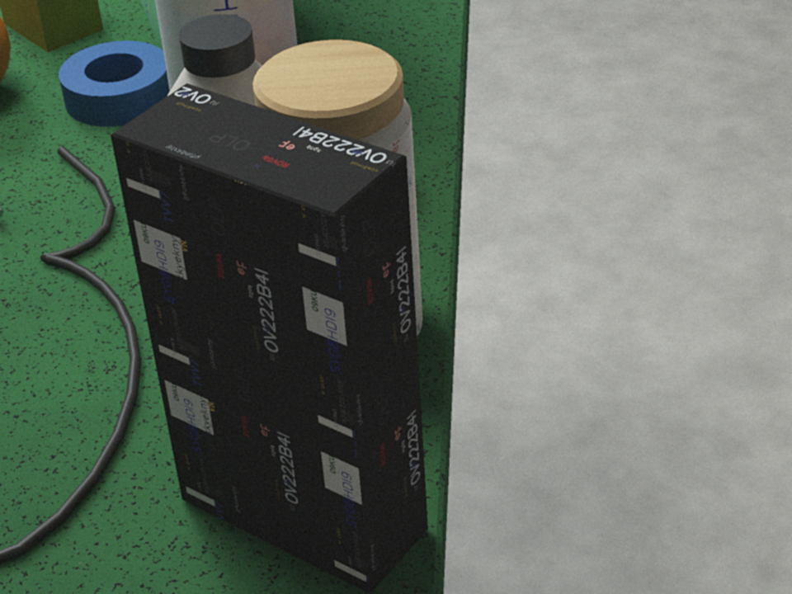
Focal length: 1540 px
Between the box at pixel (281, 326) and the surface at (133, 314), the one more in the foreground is the box at pixel (281, 326).
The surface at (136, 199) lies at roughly 508 mm from the camera.
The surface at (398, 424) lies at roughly 532 mm from the camera.
